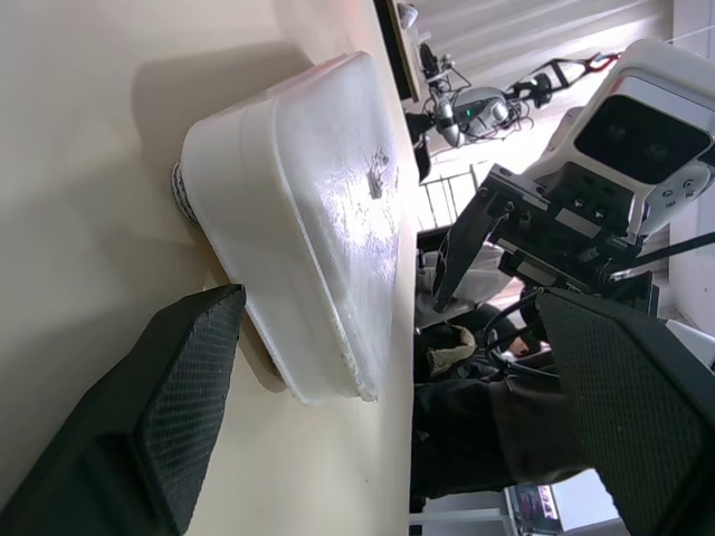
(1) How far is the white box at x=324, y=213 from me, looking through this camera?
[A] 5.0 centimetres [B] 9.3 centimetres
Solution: B
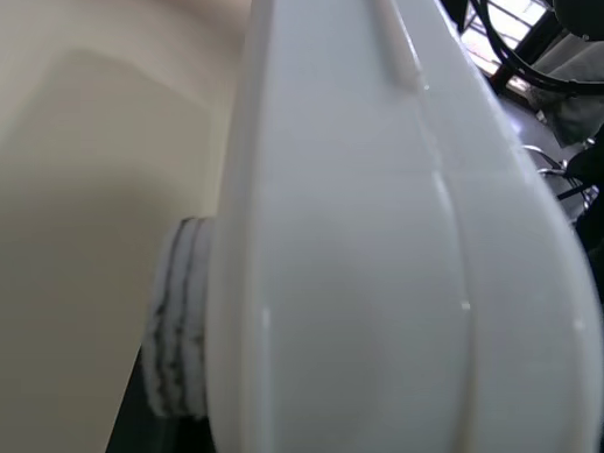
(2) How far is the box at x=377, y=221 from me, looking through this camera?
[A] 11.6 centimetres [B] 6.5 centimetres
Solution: B
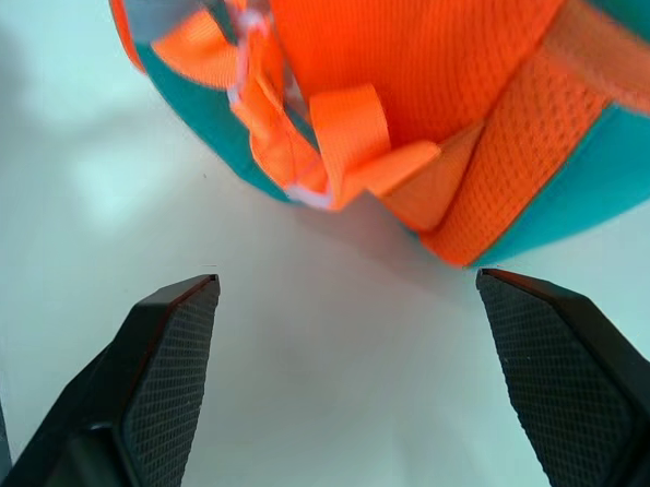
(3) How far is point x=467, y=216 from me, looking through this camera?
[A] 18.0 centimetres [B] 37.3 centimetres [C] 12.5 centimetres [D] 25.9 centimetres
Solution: C
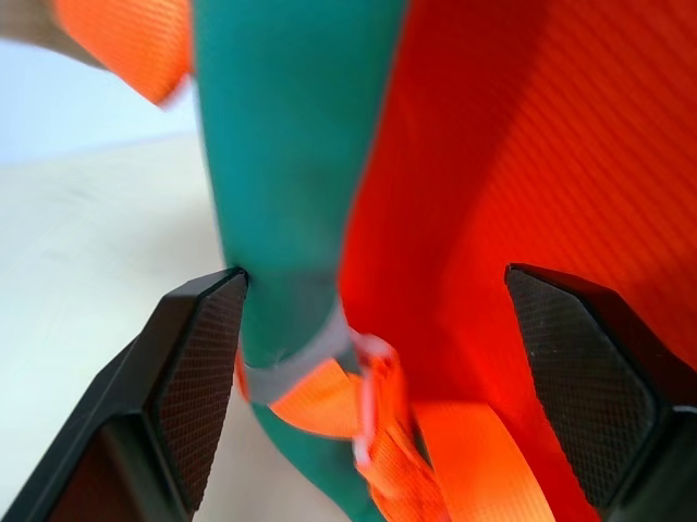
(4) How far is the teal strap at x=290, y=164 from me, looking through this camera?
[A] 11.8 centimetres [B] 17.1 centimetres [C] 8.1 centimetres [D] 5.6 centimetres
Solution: C
